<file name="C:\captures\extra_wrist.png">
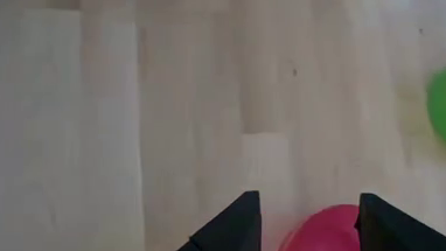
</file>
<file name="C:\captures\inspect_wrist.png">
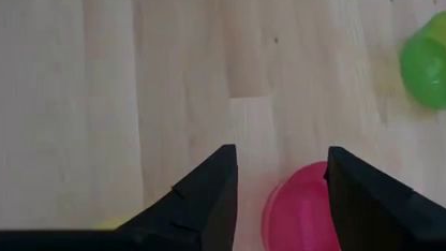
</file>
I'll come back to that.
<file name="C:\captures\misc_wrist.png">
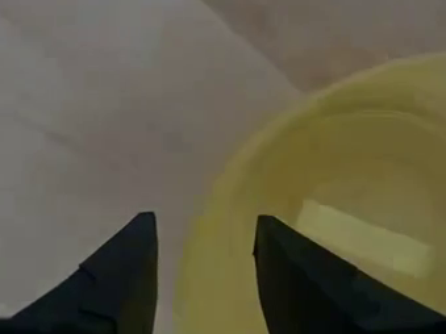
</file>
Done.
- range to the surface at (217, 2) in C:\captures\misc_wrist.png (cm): 13
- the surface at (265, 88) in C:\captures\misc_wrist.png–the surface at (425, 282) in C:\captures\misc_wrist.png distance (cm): 9
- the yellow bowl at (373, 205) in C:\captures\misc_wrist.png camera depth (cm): 15
